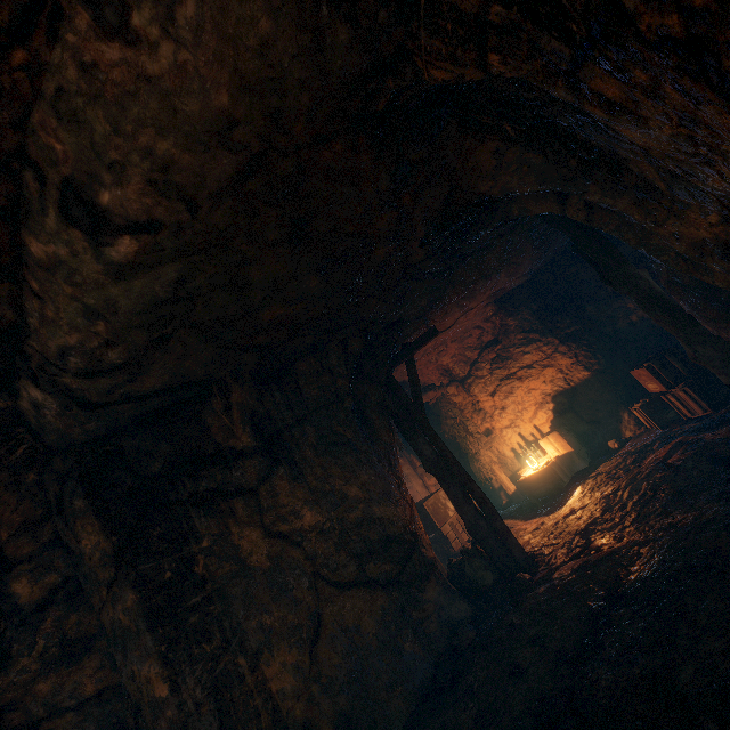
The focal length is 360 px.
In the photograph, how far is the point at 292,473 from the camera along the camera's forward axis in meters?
5.14

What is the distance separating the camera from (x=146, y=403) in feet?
13.4

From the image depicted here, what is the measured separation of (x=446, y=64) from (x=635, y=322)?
8.72m

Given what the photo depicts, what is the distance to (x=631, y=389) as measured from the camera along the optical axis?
342 inches

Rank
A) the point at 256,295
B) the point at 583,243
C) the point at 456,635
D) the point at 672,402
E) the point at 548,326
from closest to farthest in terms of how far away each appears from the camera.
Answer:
the point at 256,295 → the point at 456,635 → the point at 583,243 → the point at 672,402 → the point at 548,326

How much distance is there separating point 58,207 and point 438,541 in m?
9.54

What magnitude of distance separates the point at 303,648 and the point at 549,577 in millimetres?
3424

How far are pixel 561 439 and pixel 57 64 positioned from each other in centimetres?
1040

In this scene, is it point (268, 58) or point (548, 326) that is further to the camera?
point (548, 326)

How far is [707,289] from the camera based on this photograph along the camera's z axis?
550 centimetres

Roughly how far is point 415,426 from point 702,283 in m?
4.93

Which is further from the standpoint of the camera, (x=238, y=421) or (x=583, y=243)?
(x=583, y=243)

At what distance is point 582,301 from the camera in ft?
30.5

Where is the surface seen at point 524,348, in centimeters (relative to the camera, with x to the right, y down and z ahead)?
(432, -45, 991)

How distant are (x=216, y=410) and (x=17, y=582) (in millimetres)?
2569

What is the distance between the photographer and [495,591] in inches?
233

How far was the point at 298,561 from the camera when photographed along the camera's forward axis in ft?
14.9

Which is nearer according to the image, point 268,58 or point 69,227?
point 268,58

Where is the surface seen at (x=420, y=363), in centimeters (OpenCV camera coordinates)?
(154, -5, 1018)

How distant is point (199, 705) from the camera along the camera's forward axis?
325cm

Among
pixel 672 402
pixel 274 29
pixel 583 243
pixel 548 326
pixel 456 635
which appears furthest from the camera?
pixel 548 326

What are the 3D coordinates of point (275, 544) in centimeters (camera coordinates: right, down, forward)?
(-110, 221, 448)

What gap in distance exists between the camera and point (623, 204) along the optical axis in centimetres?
348
